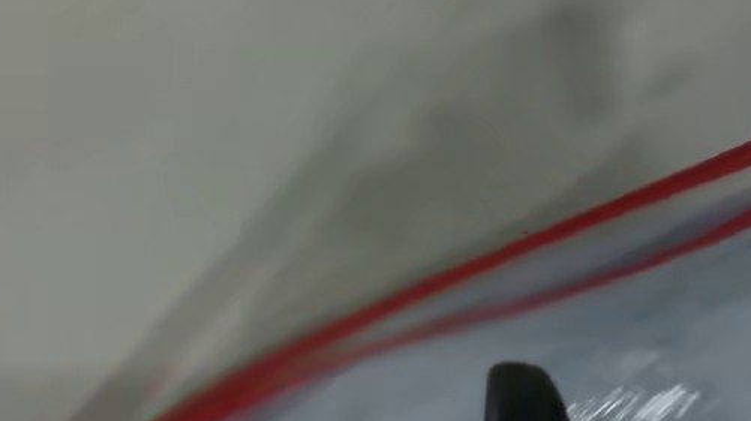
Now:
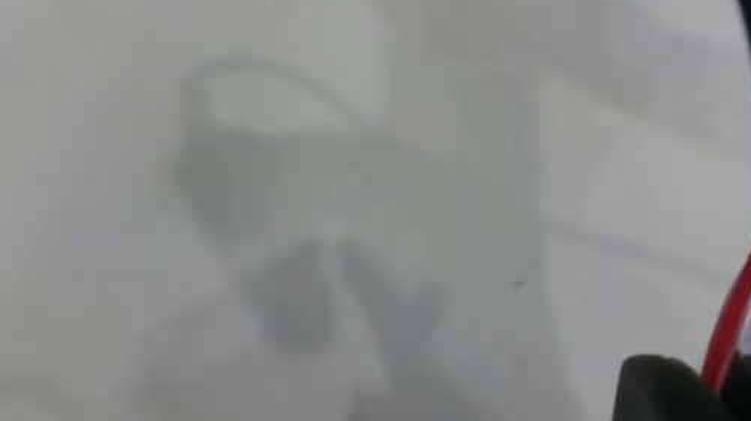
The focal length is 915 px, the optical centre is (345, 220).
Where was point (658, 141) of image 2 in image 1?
out of view
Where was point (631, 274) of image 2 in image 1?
out of view
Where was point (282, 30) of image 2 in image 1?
out of view
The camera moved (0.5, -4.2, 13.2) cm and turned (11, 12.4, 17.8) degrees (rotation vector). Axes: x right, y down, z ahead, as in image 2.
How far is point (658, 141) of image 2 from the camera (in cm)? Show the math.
Match in image 1: out of view, so can't triangulate
Estimated depth ≈ 35.1 cm
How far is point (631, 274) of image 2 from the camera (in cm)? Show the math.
Match in image 1: out of view, so can't triangulate
Estimated depth ≈ 31.4 cm
